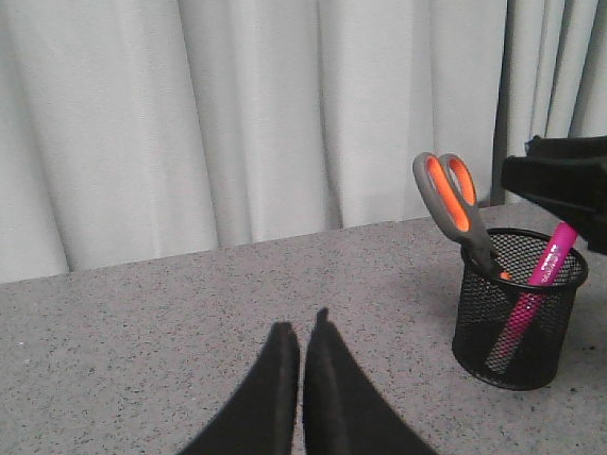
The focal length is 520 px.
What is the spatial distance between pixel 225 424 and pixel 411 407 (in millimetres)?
349

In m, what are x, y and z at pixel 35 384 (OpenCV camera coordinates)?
(-0.210, 0.123, 0.419)

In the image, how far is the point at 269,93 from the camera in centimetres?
53.1

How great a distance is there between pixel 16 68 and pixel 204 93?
17.2cm

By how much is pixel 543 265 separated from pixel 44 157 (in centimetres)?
46.8

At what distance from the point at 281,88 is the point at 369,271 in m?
0.213

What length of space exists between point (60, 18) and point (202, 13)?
0.421 feet

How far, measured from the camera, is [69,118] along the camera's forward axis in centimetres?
52.0

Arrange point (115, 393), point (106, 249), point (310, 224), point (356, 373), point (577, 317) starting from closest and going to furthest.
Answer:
point (356, 373)
point (115, 393)
point (577, 317)
point (106, 249)
point (310, 224)

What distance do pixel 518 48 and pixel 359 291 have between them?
36.2 cm

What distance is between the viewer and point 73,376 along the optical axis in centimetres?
42.6

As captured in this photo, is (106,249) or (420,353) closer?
(420,353)

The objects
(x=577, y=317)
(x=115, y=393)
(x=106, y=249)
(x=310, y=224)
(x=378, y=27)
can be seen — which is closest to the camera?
(x=115, y=393)

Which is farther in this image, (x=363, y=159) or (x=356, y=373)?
(x=363, y=159)

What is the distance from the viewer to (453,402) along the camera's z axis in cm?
39.7

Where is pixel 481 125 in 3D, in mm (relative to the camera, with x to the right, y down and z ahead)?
(229, -131, 675)

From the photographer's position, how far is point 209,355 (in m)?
0.445

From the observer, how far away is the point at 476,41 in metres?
0.620

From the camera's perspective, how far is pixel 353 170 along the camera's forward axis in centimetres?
61.9

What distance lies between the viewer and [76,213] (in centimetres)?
56.6

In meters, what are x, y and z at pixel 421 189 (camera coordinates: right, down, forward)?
(0.088, -0.028, 0.392)

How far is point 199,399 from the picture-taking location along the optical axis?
1.326ft
